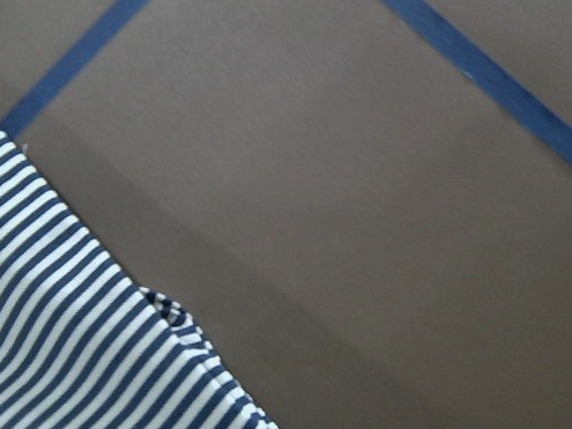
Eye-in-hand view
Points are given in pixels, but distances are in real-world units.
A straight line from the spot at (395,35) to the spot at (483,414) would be 13.4 cm long.
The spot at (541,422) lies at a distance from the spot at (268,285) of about 10.0 cm.
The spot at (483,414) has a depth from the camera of 17.5 cm.
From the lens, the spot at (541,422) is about 17.2 cm away.
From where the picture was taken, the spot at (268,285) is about 19.0 cm away.
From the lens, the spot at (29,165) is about 19.7 cm away.
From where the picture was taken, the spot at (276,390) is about 18.4 cm away.
